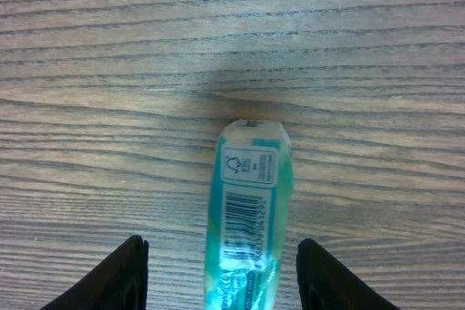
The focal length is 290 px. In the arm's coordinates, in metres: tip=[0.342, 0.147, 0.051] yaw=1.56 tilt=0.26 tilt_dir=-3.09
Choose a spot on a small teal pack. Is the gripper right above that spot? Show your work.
Small teal pack: at (252, 188)
Spot straight below the gripper: (229, 249)
Offset right in the picture ≈ 0.008 m
Offset up in the picture ≈ 0.021 m
Picture right, in the arm's axes = (cos(yaw), sin(yaw)) = (cos(1.56), sin(1.56)) = (0.011, 1.000)
Picture up, in the arm's axes = (-sin(yaw), cos(yaw)) = (-1.000, 0.011)
Move = offset right * picture right + offset up * picture up = 0.008 * (0.011, 1.000) + 0.021 * (-1.000, 0.011) = (-0.021, 0.008) m
Goal = tip + move = (0.342, 0.147) + (-0.021, 0.008) = (0.321, 0.155) m
Distance to move = sqrt((-0.021)^2 + 0.008^2) = 0.022 m
Lined up (within 0.02 m)? 0.022 >= 0.02, so no
